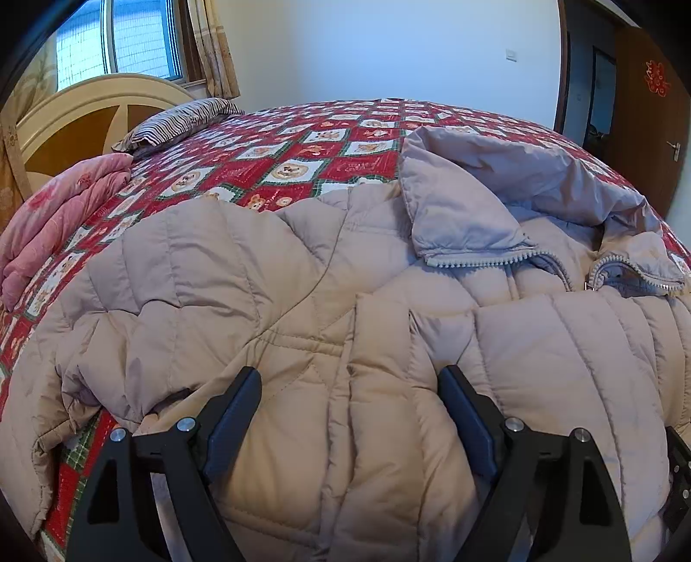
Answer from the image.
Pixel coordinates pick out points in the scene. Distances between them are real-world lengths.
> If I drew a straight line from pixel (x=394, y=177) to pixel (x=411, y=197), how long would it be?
about 0.151m
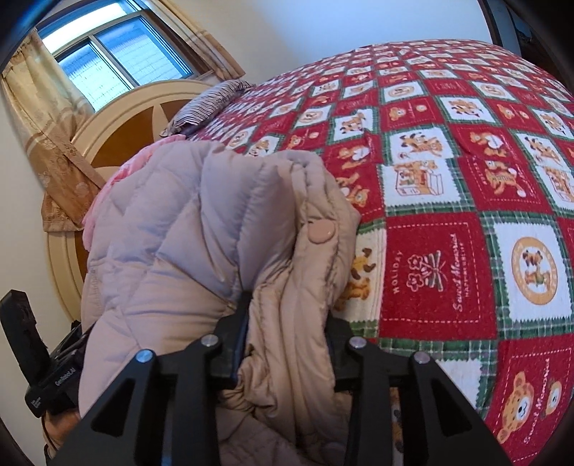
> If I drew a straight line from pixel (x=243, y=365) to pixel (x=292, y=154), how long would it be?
about 0.136m
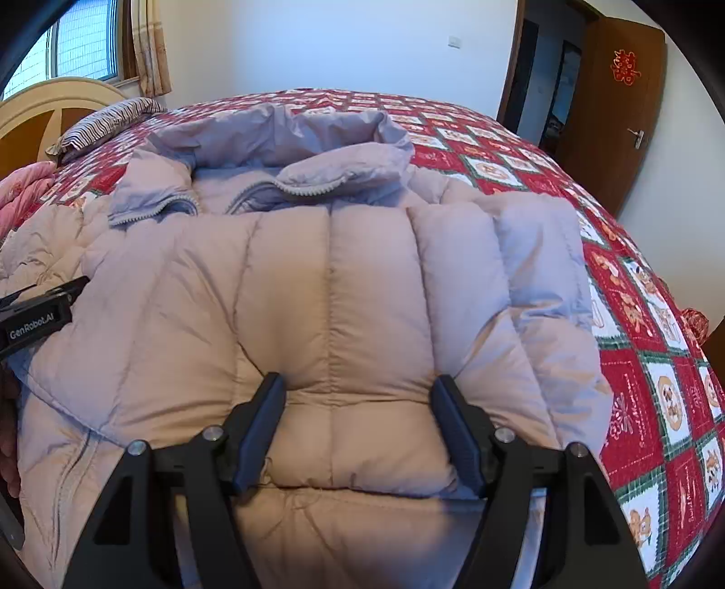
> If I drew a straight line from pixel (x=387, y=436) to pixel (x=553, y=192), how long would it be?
about 0.443m
